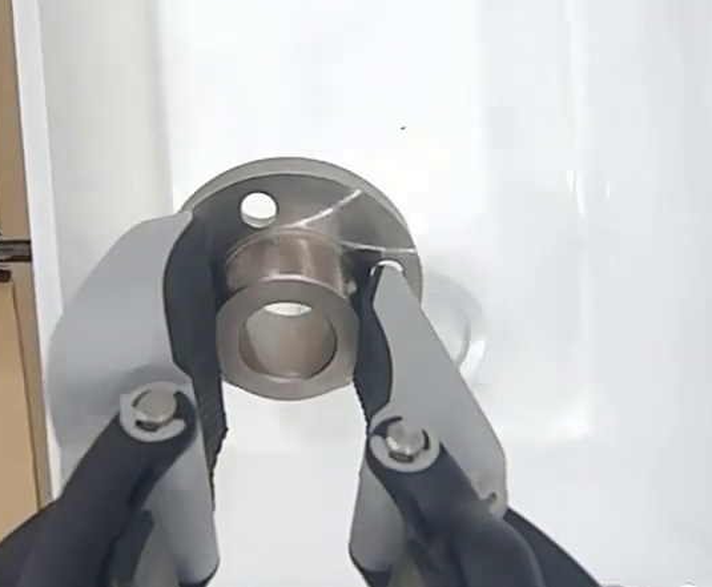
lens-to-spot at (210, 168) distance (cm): 27.4
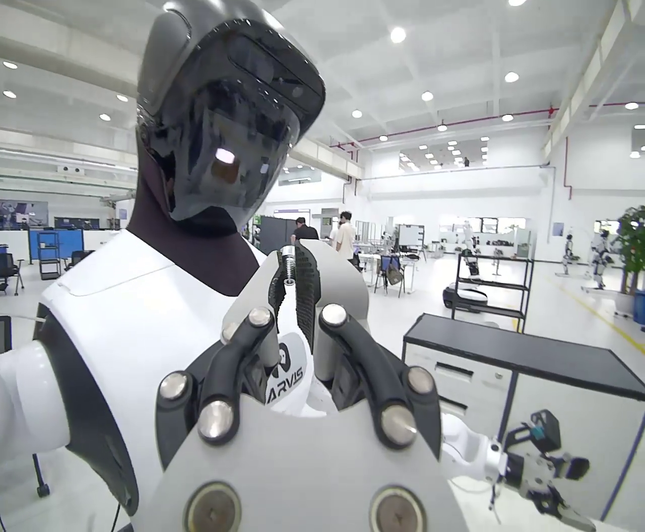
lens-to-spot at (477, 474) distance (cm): 38.5
